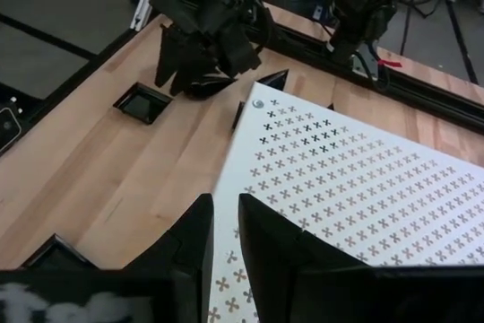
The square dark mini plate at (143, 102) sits 0.423 meters from the camera.
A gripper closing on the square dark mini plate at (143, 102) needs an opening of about 0.061 meters.
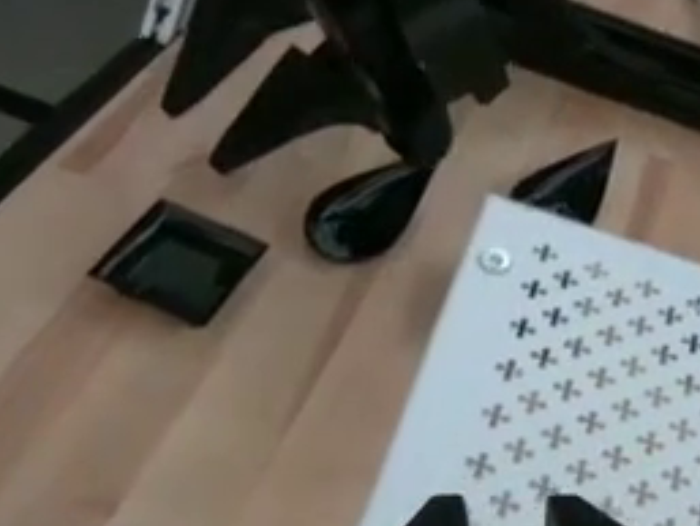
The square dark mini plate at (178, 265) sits 0.426 meters from the camera.
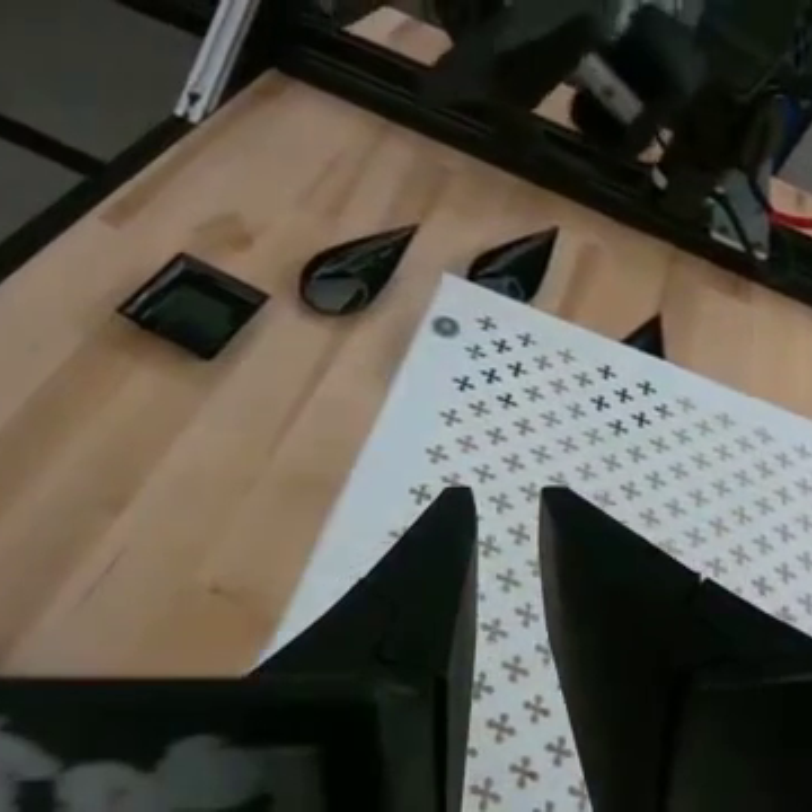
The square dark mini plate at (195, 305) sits 0.427 meters from the camera.
